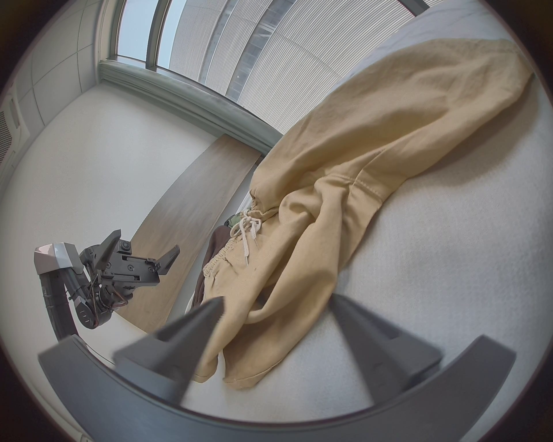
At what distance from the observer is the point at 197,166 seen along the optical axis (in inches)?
37.90

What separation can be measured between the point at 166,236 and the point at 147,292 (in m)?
0.328

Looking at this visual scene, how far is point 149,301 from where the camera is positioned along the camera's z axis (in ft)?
1.905

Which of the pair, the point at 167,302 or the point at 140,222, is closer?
the point at 167,302

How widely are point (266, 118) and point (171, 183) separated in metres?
0.906

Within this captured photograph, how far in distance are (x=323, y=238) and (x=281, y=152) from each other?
0.177 meters

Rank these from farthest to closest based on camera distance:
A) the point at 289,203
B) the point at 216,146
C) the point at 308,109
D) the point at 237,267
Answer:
1. the point at 216,146
2. the point at 308,109
3. the point at 237,267
4. the point at 289,203

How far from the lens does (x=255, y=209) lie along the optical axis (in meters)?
0.286

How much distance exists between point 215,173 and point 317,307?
1106mm

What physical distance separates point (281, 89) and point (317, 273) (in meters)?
1.260

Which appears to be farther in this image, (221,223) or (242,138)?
(242,138)

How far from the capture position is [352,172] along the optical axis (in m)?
0.099

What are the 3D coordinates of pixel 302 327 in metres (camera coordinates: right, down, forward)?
(0.017, 0.069, 0.085)

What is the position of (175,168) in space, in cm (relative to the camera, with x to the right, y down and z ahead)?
(-74.5, -39.3, 94.3)

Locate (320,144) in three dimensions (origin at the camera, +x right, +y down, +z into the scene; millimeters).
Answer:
(43, -75, 132)

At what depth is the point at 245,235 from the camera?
260 millimetres

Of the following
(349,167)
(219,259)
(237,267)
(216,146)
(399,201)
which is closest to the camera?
(399,201)

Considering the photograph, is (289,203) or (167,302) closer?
(289,203)

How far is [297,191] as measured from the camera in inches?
6.35

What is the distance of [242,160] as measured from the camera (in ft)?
3.767

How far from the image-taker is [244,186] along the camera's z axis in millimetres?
1140

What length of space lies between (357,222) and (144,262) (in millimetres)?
315

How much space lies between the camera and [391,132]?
8.3 cm
